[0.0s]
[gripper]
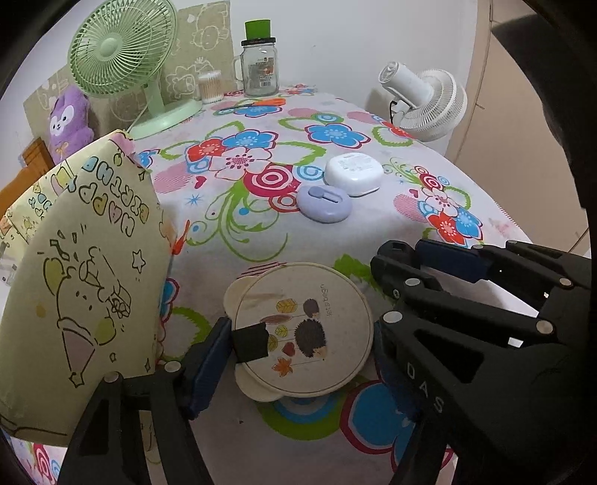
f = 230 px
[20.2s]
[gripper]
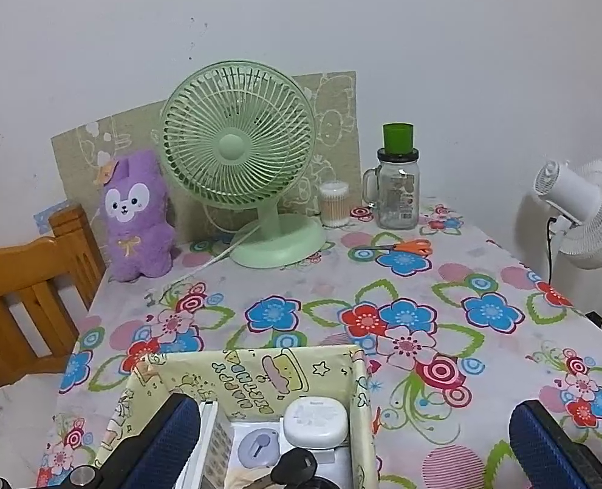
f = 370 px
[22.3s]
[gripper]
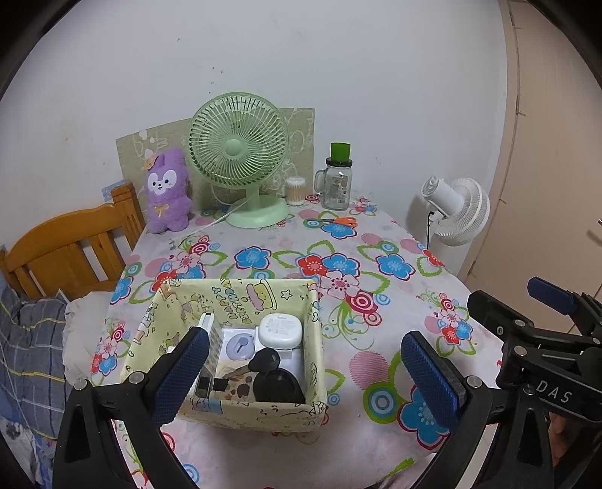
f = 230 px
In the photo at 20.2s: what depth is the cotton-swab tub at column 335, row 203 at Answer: 27.0 in
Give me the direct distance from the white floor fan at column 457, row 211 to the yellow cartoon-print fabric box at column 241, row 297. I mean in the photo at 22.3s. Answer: 32.0 in
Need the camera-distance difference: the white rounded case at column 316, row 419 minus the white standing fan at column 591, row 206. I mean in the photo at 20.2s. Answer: -15.2 in
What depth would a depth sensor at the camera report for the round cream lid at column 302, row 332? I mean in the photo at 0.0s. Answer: 4.3 in
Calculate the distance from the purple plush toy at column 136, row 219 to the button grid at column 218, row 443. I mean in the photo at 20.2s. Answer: 17.0 in
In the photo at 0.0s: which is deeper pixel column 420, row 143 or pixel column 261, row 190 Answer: pixel column 420, row 143
